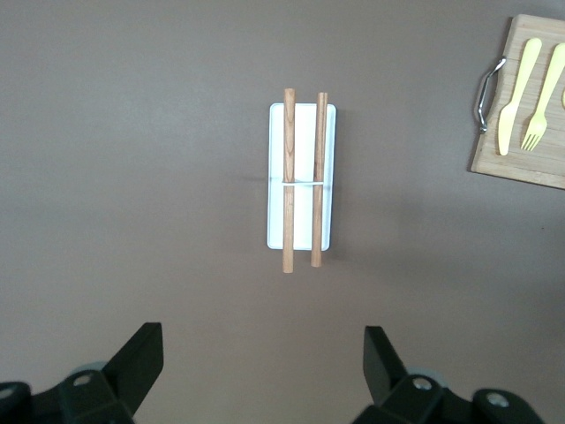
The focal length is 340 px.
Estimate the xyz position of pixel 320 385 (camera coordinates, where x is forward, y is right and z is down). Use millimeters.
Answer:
(633, 66, 316)

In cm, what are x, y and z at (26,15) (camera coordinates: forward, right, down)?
(55.0, -41.6, -32.3)

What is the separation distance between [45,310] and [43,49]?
17.99 inches

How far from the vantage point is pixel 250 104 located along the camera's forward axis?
560 millimetres

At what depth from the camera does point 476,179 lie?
22.21 inches

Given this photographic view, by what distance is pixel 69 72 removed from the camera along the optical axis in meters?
0.561

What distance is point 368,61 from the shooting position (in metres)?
0.542

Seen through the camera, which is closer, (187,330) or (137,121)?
(137,121)

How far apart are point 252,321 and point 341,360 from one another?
0.177m

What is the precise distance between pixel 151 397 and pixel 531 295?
2.360ft

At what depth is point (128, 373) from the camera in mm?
118

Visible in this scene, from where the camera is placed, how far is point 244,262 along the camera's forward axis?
602 mm

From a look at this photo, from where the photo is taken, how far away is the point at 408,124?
555mm

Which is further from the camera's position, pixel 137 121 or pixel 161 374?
pixel 161 374

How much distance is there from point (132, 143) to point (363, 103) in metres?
0.389

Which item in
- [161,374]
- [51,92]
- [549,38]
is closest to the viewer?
[549,38]

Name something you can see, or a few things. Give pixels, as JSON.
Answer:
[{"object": "white tray", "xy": [301, 177]}]

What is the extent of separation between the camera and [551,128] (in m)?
0.532
